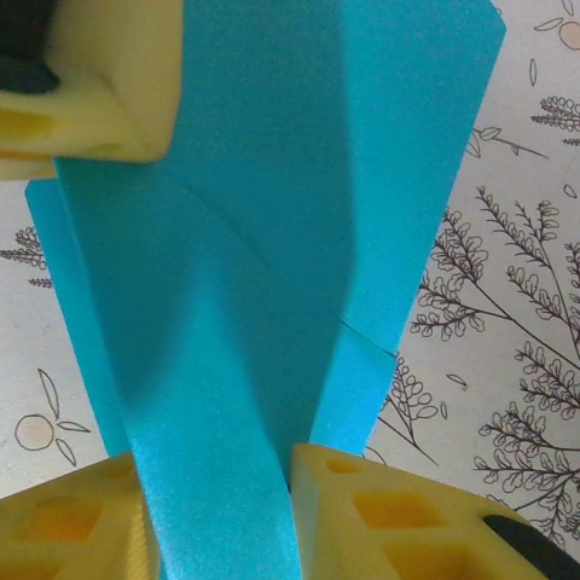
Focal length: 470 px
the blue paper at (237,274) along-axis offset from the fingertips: 1.6 centimetres
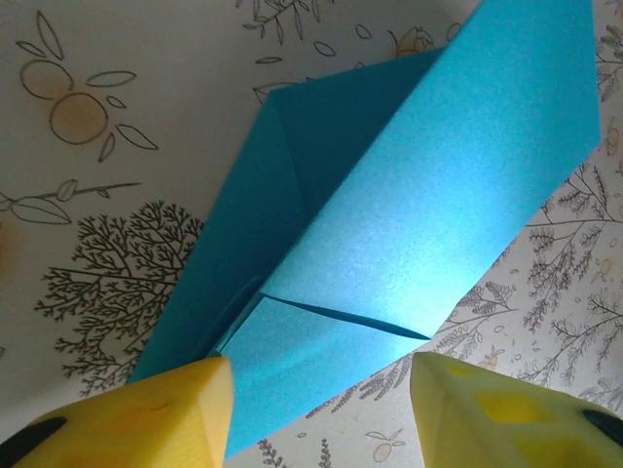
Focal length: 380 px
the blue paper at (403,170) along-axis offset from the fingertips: 2.9 centimetres
